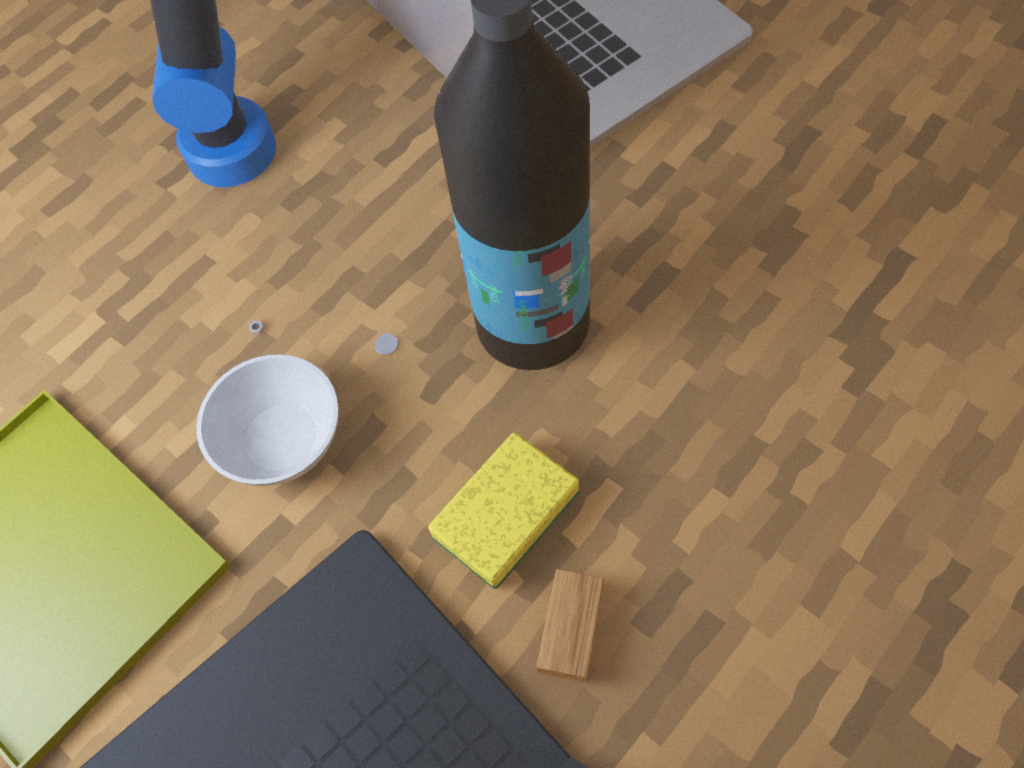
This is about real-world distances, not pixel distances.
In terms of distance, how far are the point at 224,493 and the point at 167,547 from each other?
0.053 m

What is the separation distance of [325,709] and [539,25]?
605 mm

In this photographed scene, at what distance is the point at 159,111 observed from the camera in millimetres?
765

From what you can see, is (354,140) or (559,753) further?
(354,140)

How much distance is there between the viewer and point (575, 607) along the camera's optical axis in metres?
0.642

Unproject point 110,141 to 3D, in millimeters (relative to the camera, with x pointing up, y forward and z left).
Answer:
(215, 878, 355)

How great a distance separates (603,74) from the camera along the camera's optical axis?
85.6cm

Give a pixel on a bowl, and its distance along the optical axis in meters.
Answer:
[268, 420], 0.735 meters

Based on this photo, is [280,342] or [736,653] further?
[280,342]

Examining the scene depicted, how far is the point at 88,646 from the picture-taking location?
2.188 feet

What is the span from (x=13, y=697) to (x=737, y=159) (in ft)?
2.196

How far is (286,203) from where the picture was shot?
2.730 feet

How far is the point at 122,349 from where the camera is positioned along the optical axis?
777 mm

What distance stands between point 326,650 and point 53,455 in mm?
266

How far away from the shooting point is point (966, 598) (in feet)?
2.114

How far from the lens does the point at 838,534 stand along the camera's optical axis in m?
0.670

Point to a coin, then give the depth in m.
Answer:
[386, 344], 0.760 m

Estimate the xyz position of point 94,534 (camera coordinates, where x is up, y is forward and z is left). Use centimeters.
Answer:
(-10.7, 70.4, 29.6)

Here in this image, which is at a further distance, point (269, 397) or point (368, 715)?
point (269, 397)
